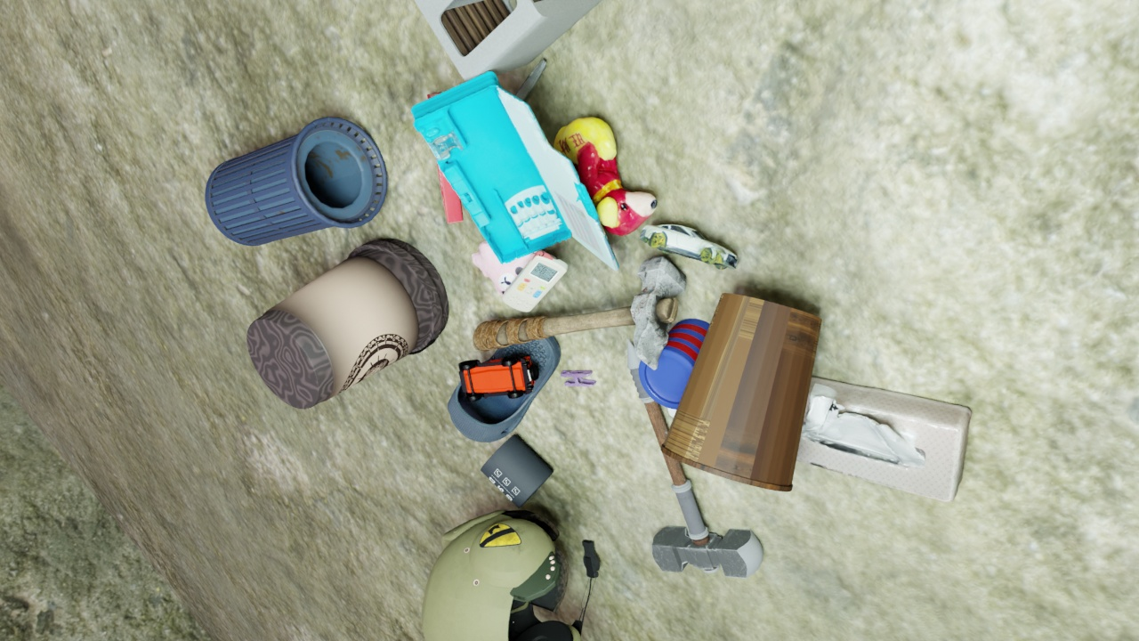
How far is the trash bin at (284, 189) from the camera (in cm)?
110.6
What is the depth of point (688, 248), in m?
0.834
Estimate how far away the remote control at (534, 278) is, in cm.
93.6
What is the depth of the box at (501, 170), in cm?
85.0
